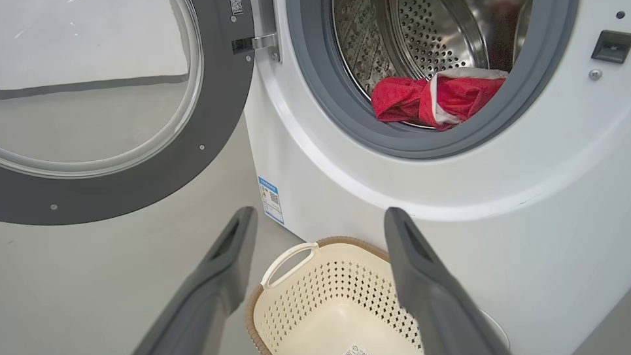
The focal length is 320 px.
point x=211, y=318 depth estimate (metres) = 0.070
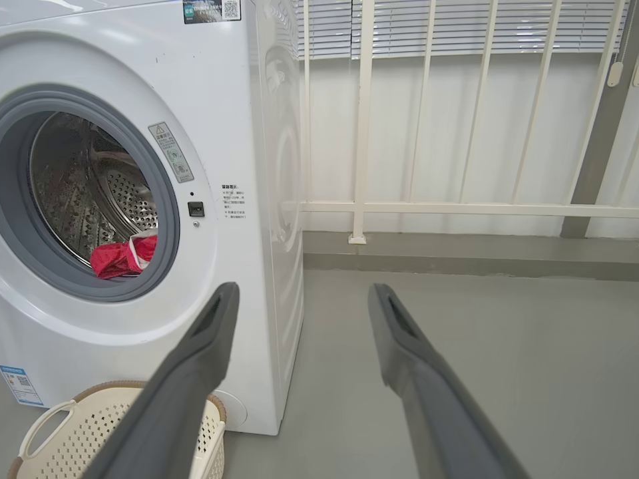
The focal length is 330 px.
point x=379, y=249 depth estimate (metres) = 1.387
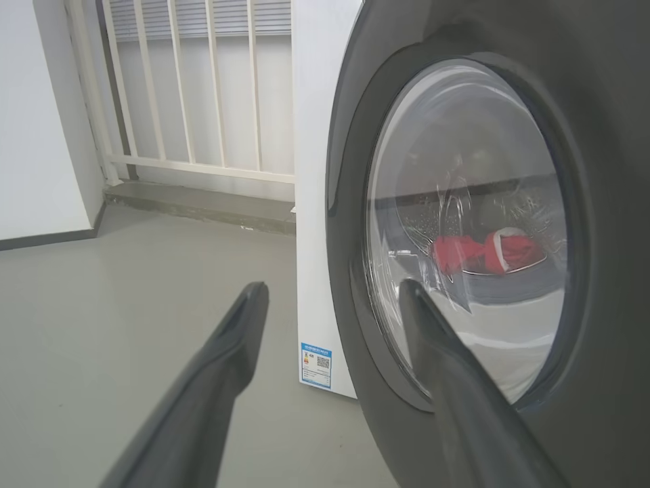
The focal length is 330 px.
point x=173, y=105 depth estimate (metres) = 1.562
